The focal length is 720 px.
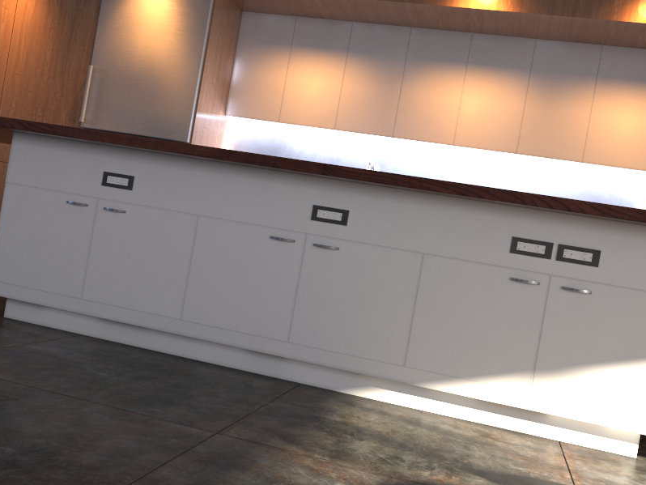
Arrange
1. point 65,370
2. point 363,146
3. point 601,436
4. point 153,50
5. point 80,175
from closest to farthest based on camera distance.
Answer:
1. point 65,370
2. point 601,436
3. point 80,175
4. point 153,50
5. point 363,146

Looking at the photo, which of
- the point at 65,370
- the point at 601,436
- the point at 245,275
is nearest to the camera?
the point at 65,370

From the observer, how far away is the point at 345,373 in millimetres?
3131

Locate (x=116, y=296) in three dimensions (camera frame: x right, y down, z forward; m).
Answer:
(-0.96, 0.25, 3.34)

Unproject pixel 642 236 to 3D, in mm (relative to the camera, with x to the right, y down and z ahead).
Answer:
(1251, -22, 2806)

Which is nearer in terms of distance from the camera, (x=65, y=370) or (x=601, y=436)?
(x=65, y=370)

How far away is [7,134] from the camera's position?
12.3 feet

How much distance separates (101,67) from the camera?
5.72 m

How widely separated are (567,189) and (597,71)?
2.99 ft

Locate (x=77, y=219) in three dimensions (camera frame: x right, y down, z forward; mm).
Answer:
(-1167, -108, 3406)

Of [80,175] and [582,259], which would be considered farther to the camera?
[80,175]

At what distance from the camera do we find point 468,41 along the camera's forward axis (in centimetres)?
563

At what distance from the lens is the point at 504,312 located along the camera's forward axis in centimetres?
292

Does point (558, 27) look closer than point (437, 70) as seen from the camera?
Yes

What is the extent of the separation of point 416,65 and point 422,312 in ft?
10.6

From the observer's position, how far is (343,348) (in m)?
3.08

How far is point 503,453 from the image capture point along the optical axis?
256cm

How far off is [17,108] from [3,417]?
454 cm

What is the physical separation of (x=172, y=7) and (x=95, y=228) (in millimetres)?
2820

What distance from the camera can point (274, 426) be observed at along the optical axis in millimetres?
2409

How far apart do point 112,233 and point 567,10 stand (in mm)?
3467

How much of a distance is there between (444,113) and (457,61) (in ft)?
1.38

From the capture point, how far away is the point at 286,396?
2.88m
